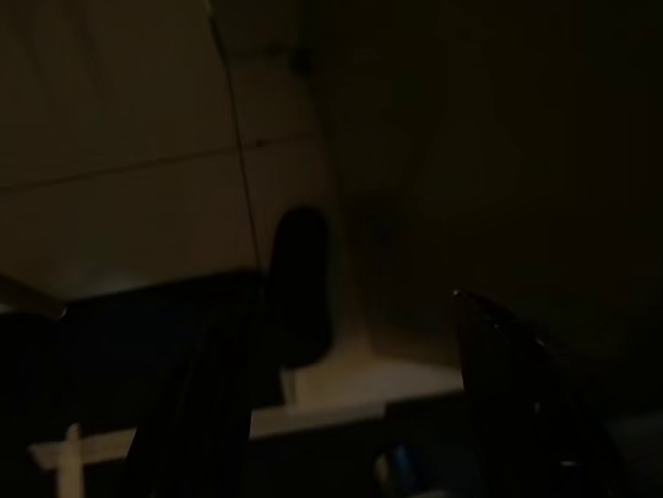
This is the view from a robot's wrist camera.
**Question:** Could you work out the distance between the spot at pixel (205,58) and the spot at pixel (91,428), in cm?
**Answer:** Roughly 55.8 cm.

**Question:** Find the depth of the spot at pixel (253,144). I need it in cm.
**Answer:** Roughly 73.4 cm.

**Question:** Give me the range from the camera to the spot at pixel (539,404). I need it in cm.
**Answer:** Roughly 7.6 cm.

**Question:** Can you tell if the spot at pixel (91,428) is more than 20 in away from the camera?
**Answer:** Yep.

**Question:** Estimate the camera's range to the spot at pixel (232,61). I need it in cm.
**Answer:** Roughly 75.4 cm.

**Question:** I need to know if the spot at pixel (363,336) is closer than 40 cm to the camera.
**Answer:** Nope.

